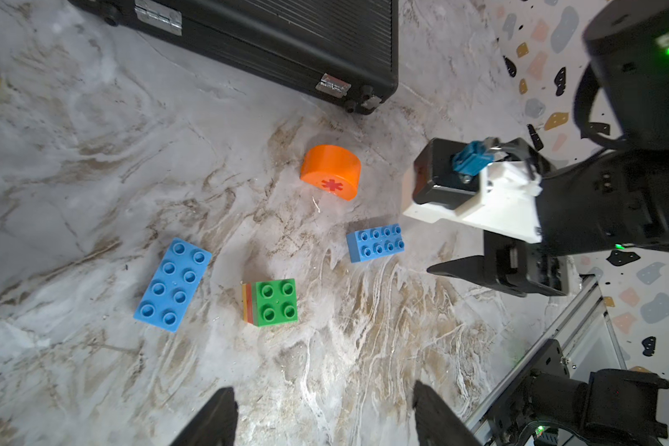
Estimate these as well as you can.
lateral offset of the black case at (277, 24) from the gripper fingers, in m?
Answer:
left by 0.042
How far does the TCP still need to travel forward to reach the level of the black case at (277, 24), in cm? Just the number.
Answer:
23.6
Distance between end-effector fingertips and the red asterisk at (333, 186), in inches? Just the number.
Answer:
9.3
